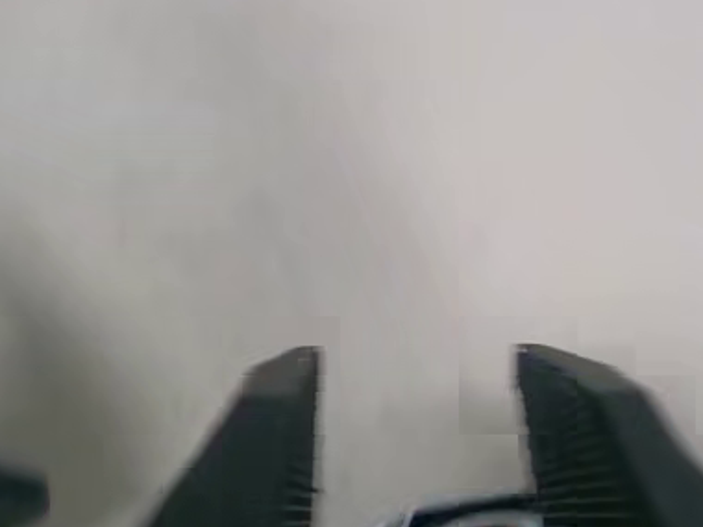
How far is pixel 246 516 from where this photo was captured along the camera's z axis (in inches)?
2.50

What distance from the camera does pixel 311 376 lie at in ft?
0.298

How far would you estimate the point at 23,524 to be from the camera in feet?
0.526

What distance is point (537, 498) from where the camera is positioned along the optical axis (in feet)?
0.307

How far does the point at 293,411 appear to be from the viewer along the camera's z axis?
78mm

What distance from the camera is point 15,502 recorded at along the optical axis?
0.520ft

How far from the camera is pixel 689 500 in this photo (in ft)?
0.215
